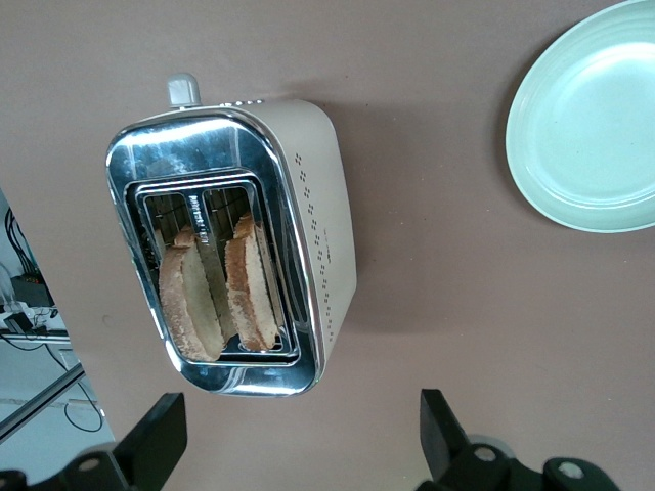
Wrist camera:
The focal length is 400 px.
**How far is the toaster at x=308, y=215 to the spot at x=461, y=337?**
~29.2 centimeters

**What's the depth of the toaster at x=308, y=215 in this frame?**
~31.0 centimeters

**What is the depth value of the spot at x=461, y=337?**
~49.5 centimeters

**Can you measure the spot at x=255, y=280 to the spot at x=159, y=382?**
~48.1 centimeters

